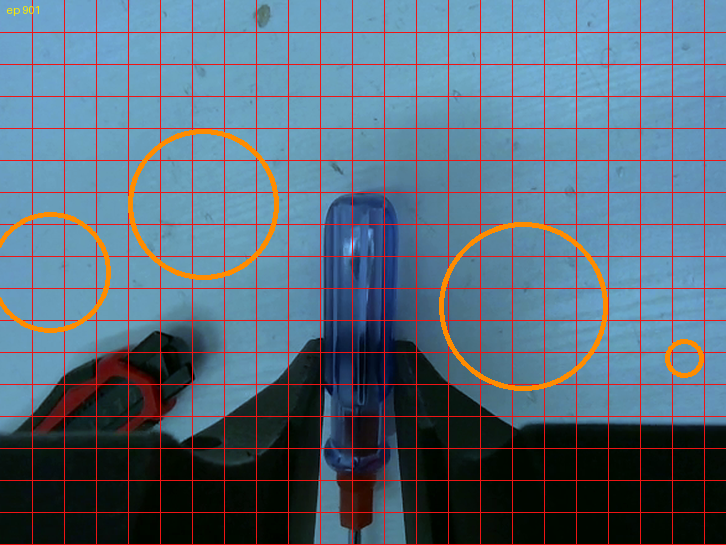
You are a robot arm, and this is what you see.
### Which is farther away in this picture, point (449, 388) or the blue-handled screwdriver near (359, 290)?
the blue-handled screwdriver near (359, 290)

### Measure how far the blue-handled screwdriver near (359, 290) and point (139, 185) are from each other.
around 3.2 in

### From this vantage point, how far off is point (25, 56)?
around 6.0 in

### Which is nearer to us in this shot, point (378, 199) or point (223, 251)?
point (378, 199)

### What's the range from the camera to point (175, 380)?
around 6.0 in

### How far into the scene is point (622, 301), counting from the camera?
around 5.4 in

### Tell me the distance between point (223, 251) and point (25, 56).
around 3.4 in

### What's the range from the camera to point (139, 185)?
around 6.1 in

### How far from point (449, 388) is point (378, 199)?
around 2.2 in

